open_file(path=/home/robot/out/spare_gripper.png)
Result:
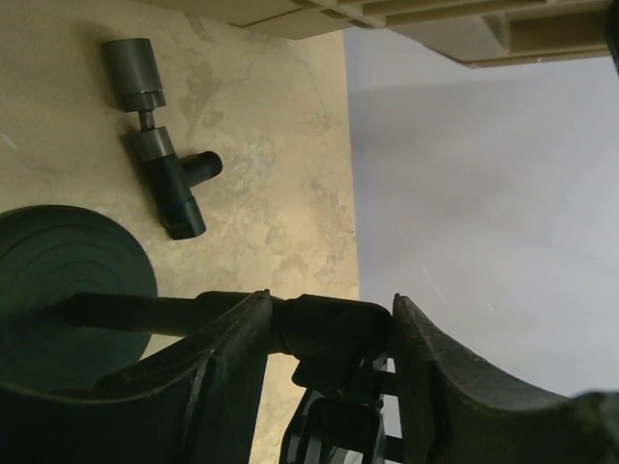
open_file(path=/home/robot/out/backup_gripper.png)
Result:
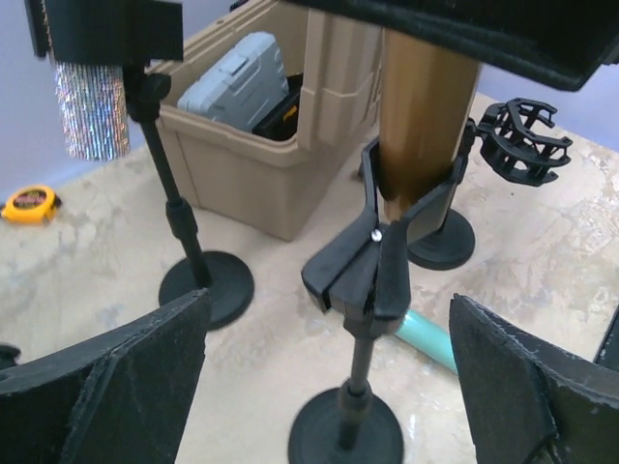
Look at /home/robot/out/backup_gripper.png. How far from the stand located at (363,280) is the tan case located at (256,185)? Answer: About 35.6 centimeters.
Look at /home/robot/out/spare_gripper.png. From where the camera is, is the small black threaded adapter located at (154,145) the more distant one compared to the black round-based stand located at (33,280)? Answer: Yes.
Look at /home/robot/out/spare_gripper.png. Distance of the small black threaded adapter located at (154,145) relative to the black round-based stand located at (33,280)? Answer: About 10.7 centimeters.
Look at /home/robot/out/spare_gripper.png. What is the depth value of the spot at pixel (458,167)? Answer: About 55.2 centimeters.
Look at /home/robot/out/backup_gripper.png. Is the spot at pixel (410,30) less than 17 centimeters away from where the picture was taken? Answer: Yes.
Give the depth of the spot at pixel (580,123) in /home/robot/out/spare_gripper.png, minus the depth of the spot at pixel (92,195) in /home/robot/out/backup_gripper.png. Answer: -15.1 centimeters.
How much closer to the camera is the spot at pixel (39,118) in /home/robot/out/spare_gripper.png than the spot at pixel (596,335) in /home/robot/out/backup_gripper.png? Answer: 21.9 centimeters.
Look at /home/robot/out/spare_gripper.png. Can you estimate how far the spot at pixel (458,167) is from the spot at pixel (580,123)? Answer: About 15.6 centimeters.
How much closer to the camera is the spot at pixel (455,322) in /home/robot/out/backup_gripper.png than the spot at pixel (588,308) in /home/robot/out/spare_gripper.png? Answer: 34.2 centimeters.
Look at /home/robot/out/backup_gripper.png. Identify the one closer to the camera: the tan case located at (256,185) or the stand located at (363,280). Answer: The stand.
